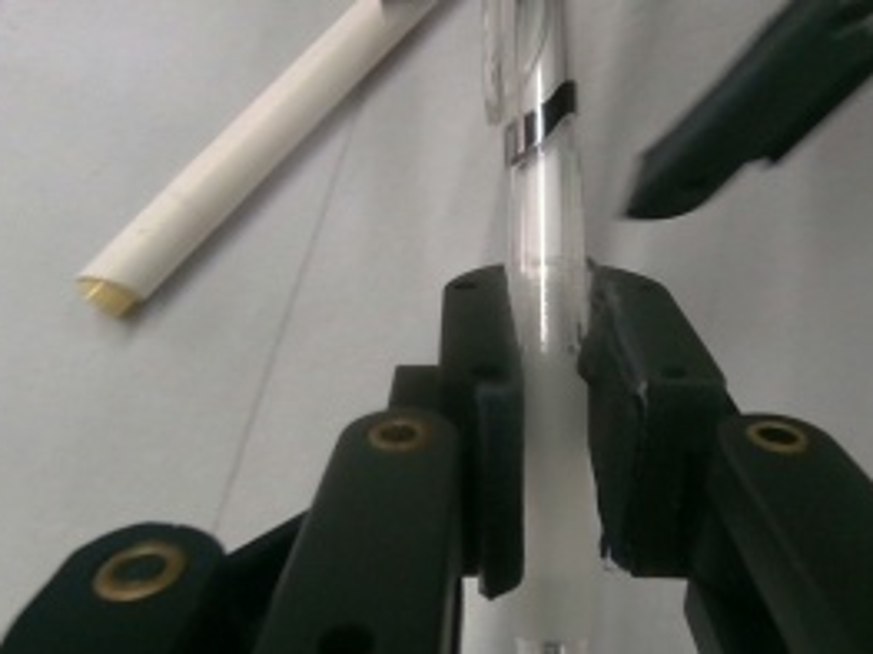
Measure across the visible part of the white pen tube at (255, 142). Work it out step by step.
Real size ≈ 1.3 cm
Opposite edges: (234, 121), (278, 165)
Size in pixels = sqrt((278 - 234)^2 + (165 - 121)^2) = 62 px
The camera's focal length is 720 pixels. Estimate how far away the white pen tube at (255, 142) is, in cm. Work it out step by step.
Depth = focal length * real size / size in pixels = 720 * 1.3 / 62 = 15.1 cm
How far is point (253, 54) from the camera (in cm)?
17.4
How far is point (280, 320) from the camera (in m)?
0.159
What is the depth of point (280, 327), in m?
0.159
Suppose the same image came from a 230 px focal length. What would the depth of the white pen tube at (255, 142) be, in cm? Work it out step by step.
Depth = focal length * real size / size in pixels = 230 * 1.3 / 62 = 4.8 cm
